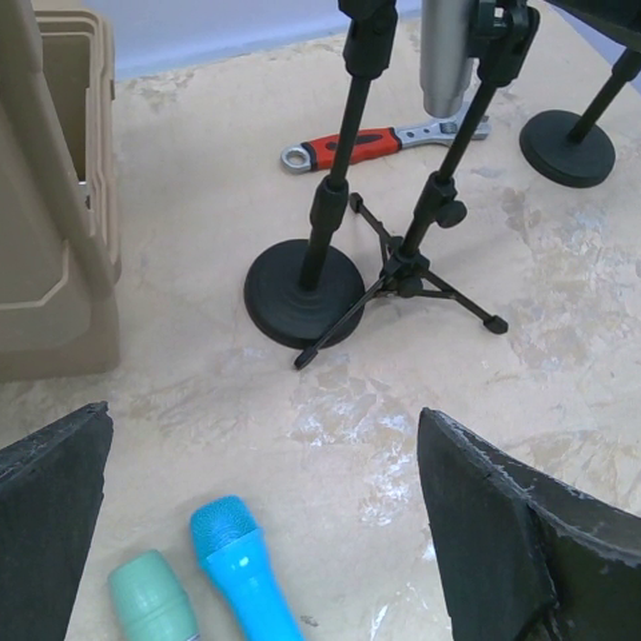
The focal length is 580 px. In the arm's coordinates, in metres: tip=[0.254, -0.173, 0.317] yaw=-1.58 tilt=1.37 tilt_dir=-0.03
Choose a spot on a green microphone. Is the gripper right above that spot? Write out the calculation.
Green microphone: at (147, 593)
Where the gripper would land: (236, 564)
Gap right in the picture ≈ -0.055 m
Gap up in the picture ≈ -0.018 m
Picture right, in the arm's axes = (cos(yaw), sin(yaw)) = (cos(-1.58), sin(-1.58)) = (-0.009, -1.000)
Picture up, in the arm's axes = (-sin(yaw), cos(yaw)) = (1.000, -0.009)
Move = gap right · picture right + gap up · picture up = -0.055 · (-0.009, -1.000) + (-0.018) · (1.000, -0.009) = (-0.018, 0.055) m
Target = tip + move = (0.254, -0.173) + (-0.018, 0.055) = (0.236, -0.118) m
Length of the move = √((-0.018)² + 0.055²) = 0.058 m
Lined up (within 0.02 m)? 0.058 ≥ 0.02, so no
